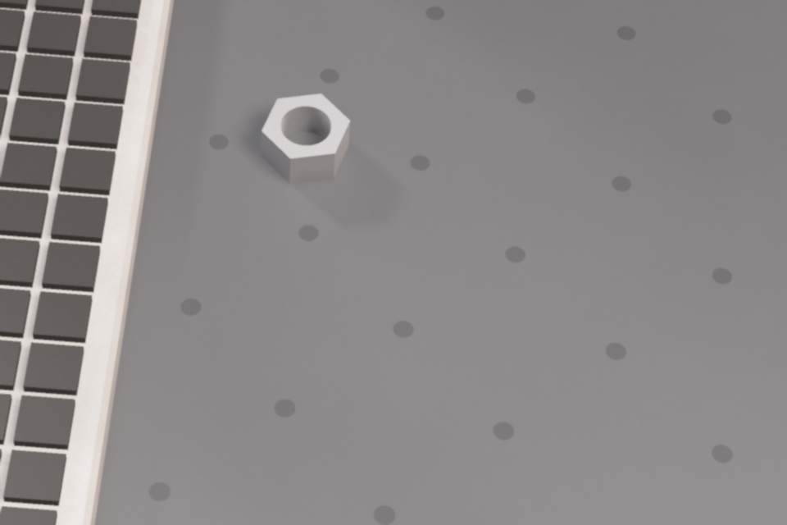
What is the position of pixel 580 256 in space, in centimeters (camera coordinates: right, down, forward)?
(6.1, -0.2, 73.6)

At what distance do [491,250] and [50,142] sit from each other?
0.484 feet

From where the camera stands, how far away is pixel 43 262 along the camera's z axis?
2.311ft

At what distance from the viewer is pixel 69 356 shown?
0.681 meters

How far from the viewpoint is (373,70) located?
0.777 m

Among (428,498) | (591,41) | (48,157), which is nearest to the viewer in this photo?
(428,498)

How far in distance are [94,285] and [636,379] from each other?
0.172 m

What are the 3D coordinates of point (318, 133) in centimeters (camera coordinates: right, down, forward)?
(-2.5, -4.3, 75.8)

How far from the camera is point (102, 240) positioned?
0.710 metres

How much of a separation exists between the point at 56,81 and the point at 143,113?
0.031 meters

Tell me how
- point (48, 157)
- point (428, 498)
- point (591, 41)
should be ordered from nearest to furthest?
point (428, 498) → point (48, 157) → point (591, 41)

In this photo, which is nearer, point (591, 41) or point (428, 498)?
point (428, 498)

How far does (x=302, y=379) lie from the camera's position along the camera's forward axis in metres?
0.702

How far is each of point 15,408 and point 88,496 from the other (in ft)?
0.124

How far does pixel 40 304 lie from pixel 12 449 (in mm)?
50

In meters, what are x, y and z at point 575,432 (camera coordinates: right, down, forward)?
(0.056, 0.053, 0.696)

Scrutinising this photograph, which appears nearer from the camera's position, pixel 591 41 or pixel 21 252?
pixel 21 252

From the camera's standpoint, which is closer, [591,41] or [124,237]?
[124,237]

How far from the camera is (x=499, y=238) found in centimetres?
73.8

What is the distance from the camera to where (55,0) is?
0.765m

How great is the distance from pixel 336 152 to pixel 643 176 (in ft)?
0.342

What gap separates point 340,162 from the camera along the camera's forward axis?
752 mm

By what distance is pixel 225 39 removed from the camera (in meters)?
0.782
